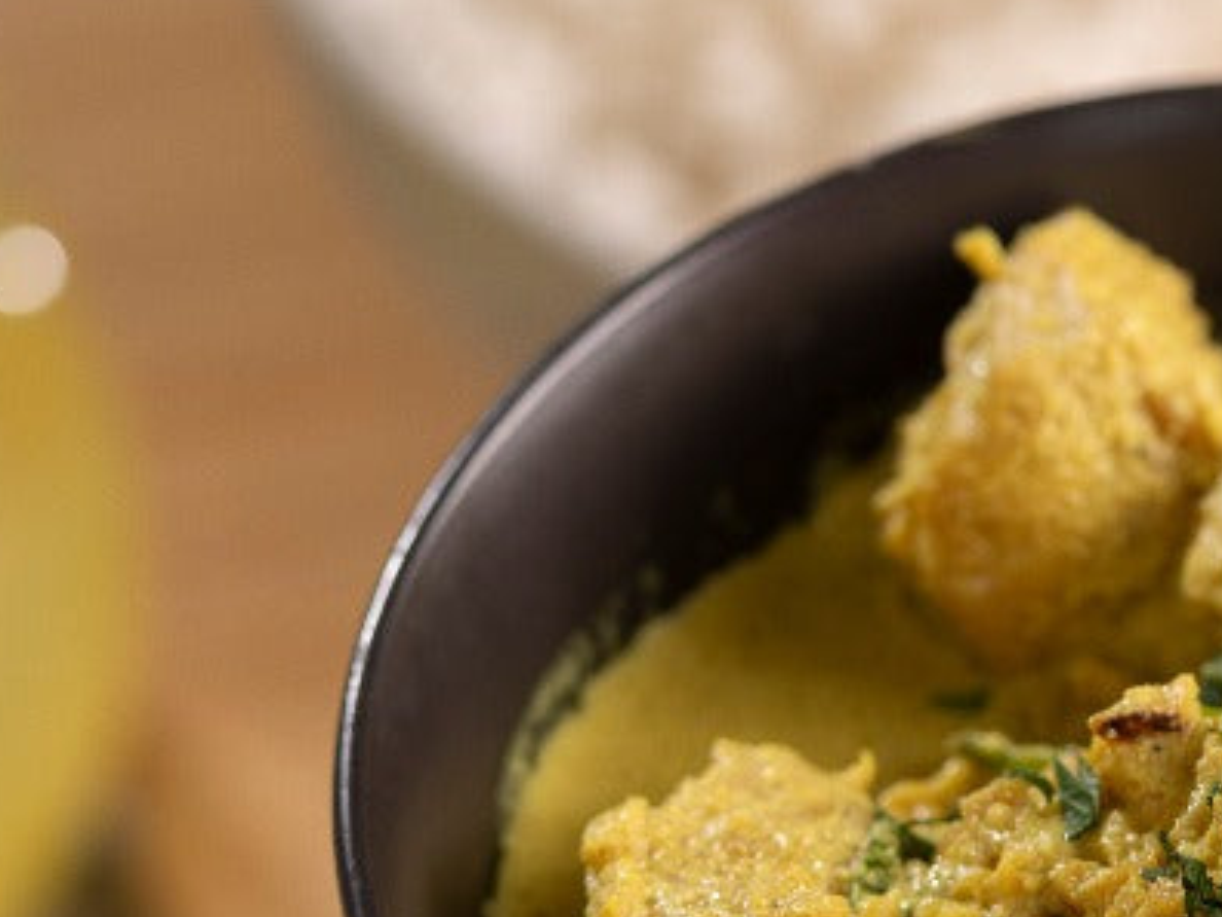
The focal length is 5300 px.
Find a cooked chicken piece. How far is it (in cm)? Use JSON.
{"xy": [1056, 439], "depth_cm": 44.0}
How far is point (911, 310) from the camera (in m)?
0.46
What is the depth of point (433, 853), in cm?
42.1
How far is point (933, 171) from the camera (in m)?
0.46
